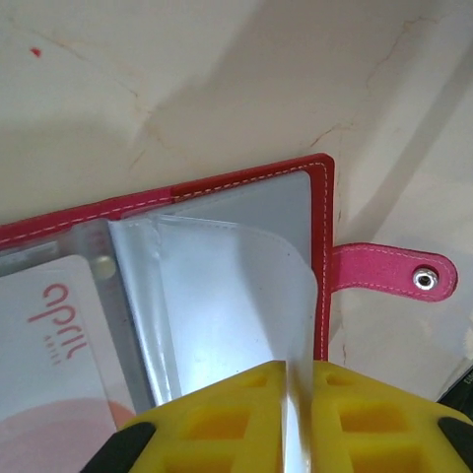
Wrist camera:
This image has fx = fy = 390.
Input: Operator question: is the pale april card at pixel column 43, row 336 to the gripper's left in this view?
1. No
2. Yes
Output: 2
